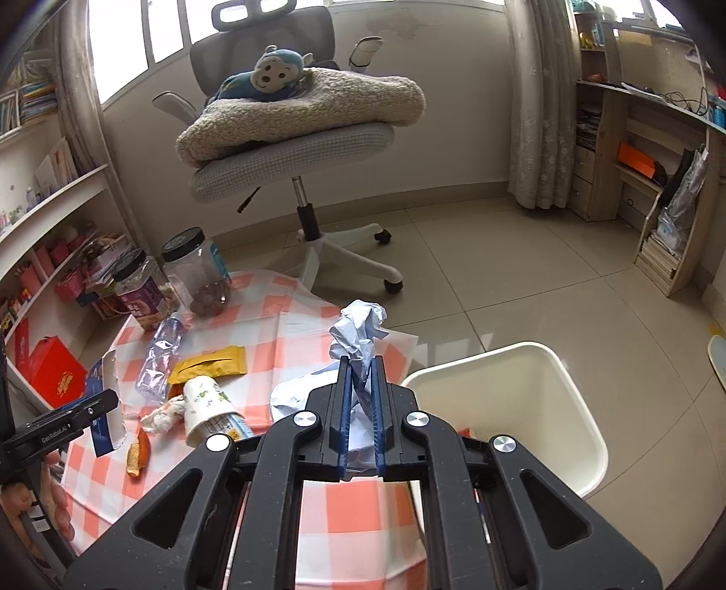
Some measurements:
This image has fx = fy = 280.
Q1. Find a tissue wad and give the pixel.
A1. (x=161, y=417)

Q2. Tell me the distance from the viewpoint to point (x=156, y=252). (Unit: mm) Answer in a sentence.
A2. That's 1266 mm.

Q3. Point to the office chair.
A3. (x=295, y=149)

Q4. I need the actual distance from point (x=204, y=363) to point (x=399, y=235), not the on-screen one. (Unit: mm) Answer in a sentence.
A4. It comes to 935 mm.

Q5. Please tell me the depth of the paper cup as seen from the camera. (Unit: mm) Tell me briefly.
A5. Estimated at 282 mm.

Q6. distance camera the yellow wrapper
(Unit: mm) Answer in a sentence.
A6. I'd say 374 mm.

